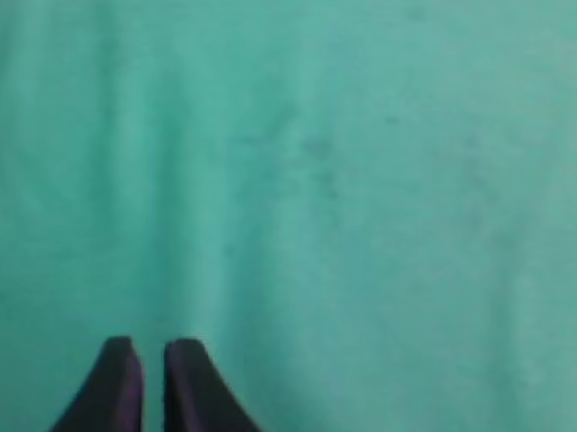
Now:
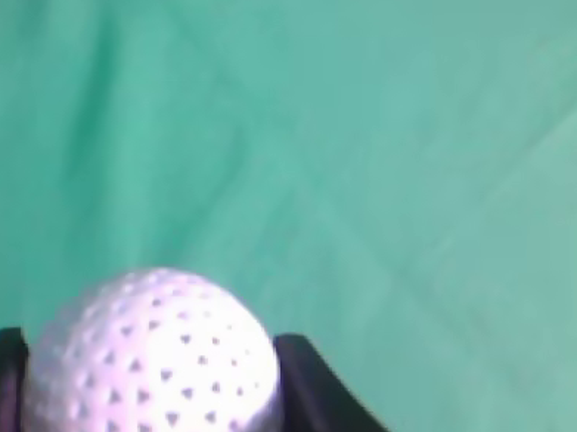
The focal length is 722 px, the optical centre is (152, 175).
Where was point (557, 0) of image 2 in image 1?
out of view
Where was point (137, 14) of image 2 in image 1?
out of view
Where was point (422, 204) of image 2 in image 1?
out of view
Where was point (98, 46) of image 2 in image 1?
out of view
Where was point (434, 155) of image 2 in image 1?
out of view
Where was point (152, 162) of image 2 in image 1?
out of view
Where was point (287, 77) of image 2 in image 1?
out of view
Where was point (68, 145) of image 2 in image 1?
out of view
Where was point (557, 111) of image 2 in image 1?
out of view
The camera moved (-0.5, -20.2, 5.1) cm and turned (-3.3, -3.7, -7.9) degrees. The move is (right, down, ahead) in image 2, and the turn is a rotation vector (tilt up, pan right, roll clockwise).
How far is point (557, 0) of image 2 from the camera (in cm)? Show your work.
Match in image 1: out of view, so can't triangulate
Estimated depth ~ 31.9 cm
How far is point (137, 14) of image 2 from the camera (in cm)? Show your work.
Match in image 1: out of view, so can't triangulate
Estimated depth ~ 32.9 cm
